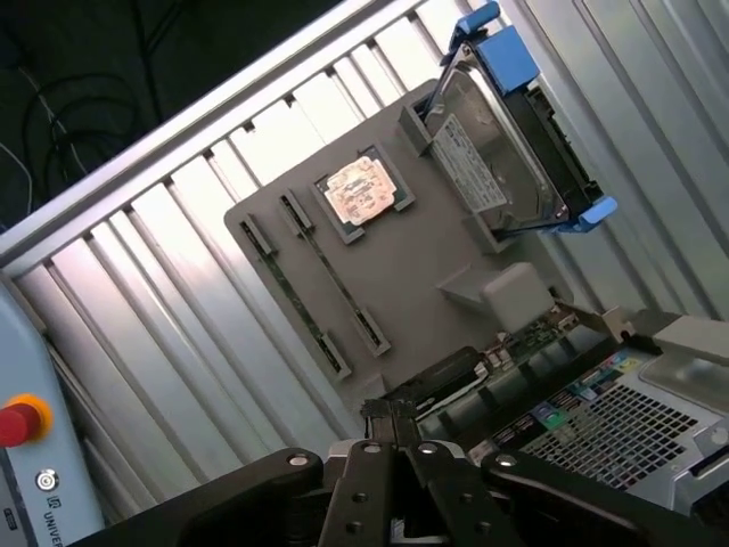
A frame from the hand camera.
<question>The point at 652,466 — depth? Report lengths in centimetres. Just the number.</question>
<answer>23.9</answer>
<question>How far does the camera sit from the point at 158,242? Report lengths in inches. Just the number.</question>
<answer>14.4</answer>
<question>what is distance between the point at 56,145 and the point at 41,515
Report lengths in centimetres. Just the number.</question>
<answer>112.1</answer>
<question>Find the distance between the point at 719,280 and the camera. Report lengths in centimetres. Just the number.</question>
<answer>37.5</answer>
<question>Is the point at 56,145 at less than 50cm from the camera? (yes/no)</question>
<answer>no</answer>
